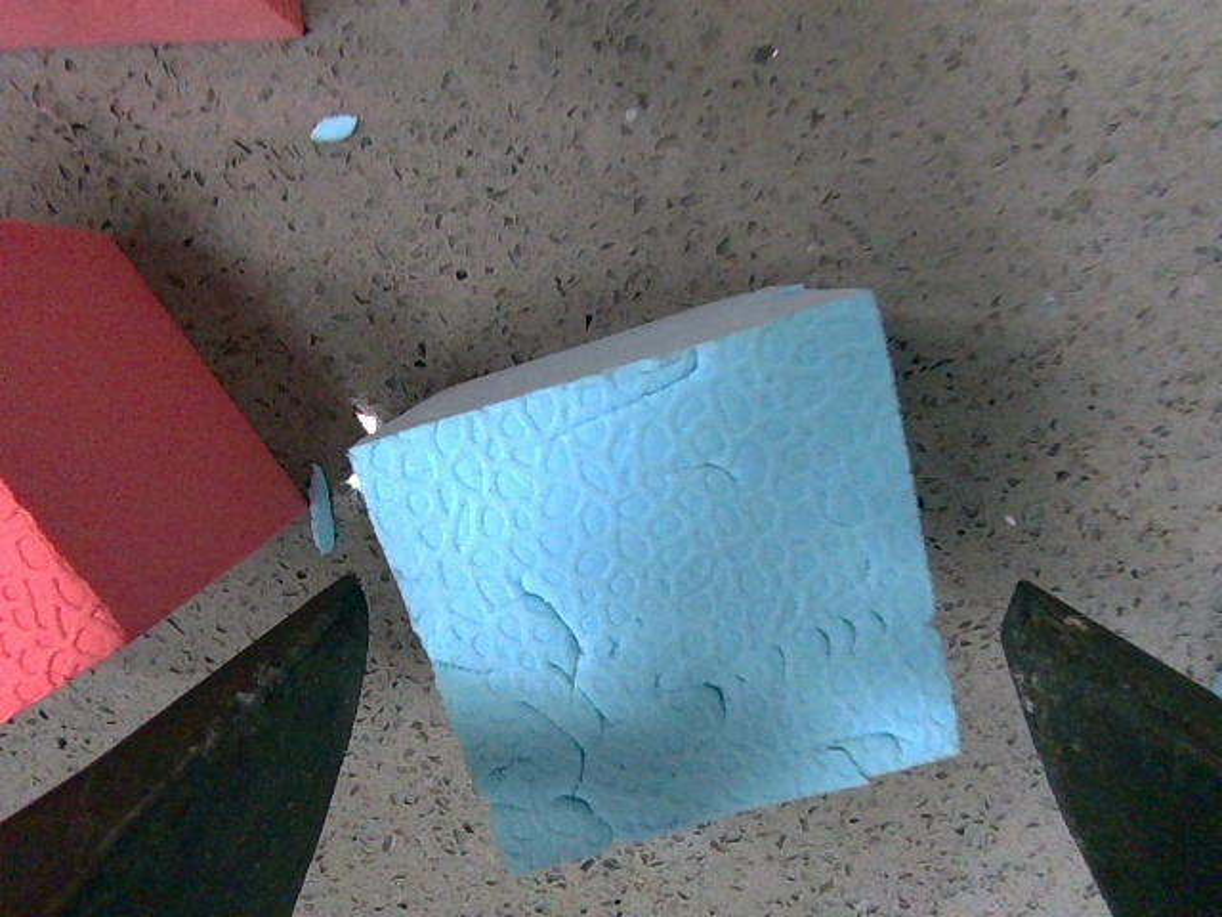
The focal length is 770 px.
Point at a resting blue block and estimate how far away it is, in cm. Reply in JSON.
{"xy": [652, 530], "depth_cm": 8.4}
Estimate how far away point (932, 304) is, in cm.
14.1
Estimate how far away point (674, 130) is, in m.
0.132
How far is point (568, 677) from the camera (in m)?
0.087
